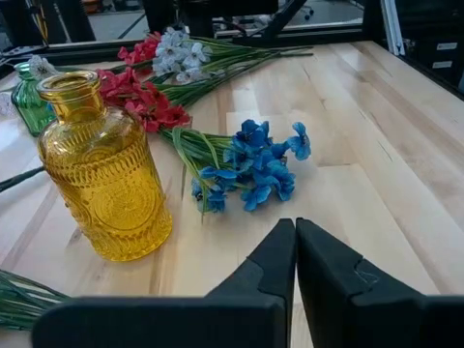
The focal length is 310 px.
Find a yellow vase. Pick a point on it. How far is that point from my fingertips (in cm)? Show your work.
Where the fingertips would meet: at (296, 231), depth: about 11.0 cm
Yellow vase: at (92, 145), depth: about 18.5 cm
Ahead = object depth - fingertip depth = 18.5 - 11.0 = 7.5 cm
Right of the fingertips: about -11.5 cm
Down from the fingertips: about -3.8 cm
Distance = sqrt(ahead^2 + right^2 + down^2) = sqrt(7.5^2 + (-11.5)^2 + (-3.8)^2) = 14.2 cm
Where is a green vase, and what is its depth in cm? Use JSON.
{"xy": [36, 112], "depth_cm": 37.8}
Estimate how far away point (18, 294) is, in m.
0.188
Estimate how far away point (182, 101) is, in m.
0.440
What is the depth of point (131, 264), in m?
0.231
